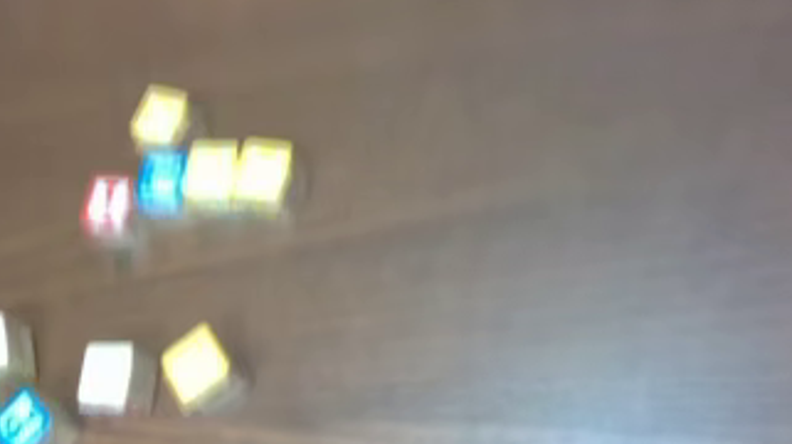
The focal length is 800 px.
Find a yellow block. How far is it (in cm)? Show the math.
Position in the image: (260, 188)
Opposite edges: (257, 210), (269, 139)
Size in pixels = √((269 − 257)² + (210 − 139)²) = 72 px
Actual size ≈ 4.2 cm
Depth = focal length × actual size / size in pixels = 800 × 4.2 / 72 = 46.7 cm
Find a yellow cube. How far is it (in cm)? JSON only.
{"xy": [210, 161], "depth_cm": 45.5}
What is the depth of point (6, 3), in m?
0.620
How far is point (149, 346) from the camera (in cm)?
46.4
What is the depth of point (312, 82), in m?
0.490
